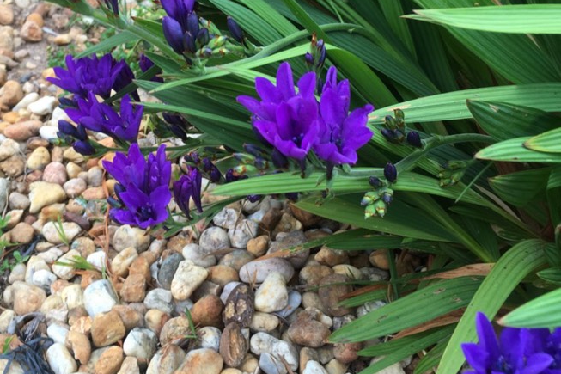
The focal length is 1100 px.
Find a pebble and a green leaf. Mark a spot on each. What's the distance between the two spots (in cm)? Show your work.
Pebble: at (265, 270), depth ≈ 89.7 cm
Green leaf: at (486, 304), depth ≈ 70.5 cm
Offset in the image plane ≈ 13.7 cm
Depth offset = 89.7 − 70.5 = 19.2 cm
Straight-line distance = √(offset in the image plane² + depth offset²) = √(13.7² + 19.2²) = 23.6 cm
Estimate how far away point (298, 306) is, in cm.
87.6
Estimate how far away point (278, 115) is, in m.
0.62
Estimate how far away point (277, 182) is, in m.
0.70
